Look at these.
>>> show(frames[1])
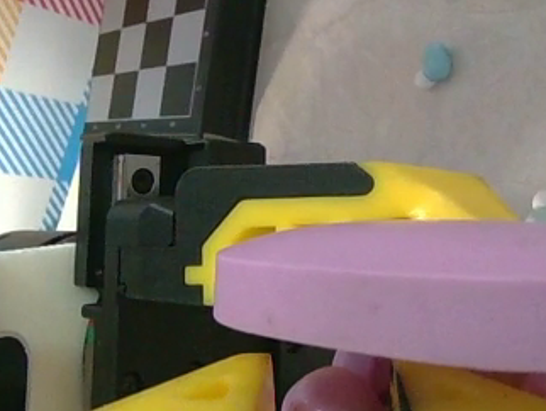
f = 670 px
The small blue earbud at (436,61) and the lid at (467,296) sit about 0.32 m from each other.
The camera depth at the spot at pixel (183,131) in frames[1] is 0.48 m.
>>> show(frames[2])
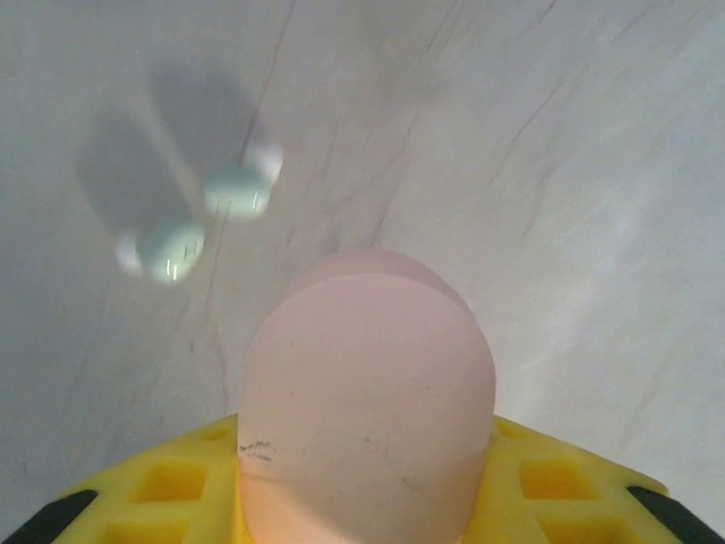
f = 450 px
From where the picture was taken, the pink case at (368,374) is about 0.07 m away.
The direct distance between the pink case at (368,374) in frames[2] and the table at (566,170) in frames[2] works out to 0.12 m.
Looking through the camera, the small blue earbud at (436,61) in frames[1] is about 0.36 m away.
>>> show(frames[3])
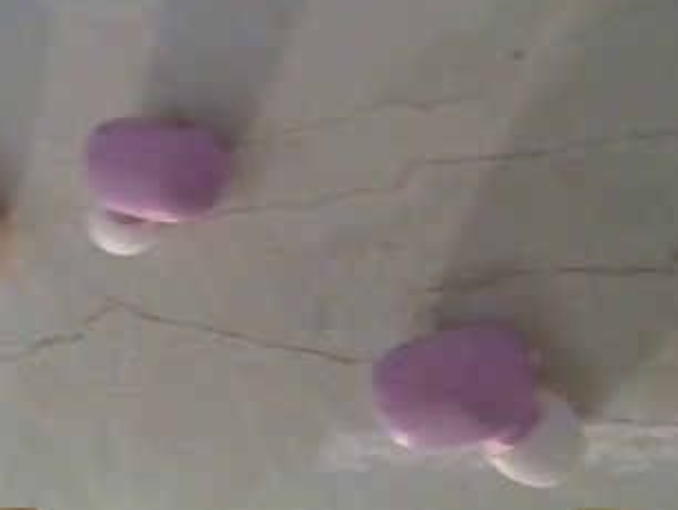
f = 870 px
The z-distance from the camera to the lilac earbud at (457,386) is 0.11 m.
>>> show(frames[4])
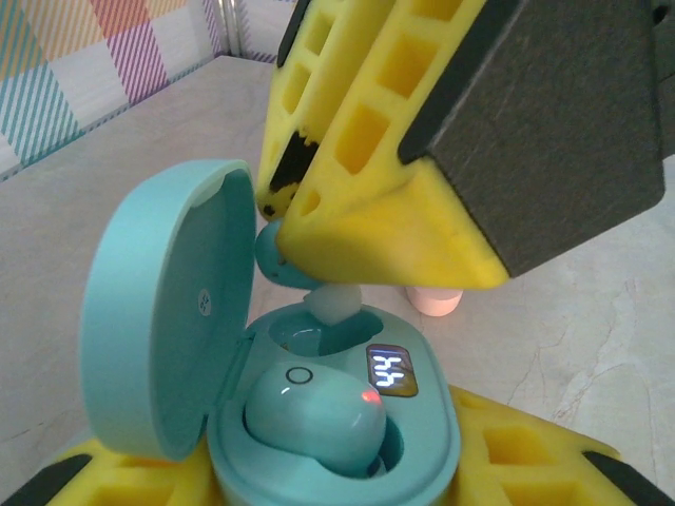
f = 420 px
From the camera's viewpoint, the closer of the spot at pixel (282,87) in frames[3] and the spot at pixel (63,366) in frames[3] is the spot at pixel (282,87) in frames[3].
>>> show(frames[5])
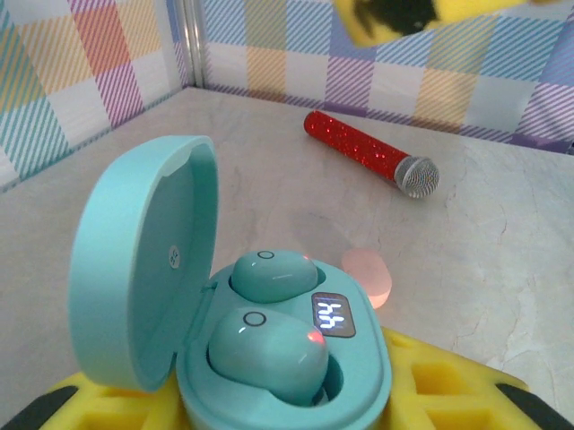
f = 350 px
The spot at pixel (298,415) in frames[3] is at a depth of 0.14 m.
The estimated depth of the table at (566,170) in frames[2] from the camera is 0.15 m.
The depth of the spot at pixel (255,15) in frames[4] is 0.72 m.
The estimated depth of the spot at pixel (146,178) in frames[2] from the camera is 0.15 m.
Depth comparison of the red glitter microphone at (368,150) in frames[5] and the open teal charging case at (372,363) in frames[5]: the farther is the red glitter microphone.
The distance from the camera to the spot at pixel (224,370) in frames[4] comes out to 0.07 m.
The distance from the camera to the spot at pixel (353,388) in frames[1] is 0.10 m.
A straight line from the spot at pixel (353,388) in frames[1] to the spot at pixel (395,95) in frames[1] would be 0.31 m long.
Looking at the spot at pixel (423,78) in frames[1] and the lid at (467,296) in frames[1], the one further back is the spot at pixel (423,78) in frames[1].
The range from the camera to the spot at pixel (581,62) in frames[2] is 0.15 m.
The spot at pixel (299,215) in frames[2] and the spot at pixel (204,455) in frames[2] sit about 0.09 m from each other.
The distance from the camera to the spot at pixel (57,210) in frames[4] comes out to 0.41 m.
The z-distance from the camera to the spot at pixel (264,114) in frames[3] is 0.12 m.
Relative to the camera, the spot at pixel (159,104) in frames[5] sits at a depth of 0.67 m.
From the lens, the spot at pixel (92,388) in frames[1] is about 0.14 m away.
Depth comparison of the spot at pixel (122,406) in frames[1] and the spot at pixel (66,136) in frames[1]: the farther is the spot at pixel (66,136) in frames[1].
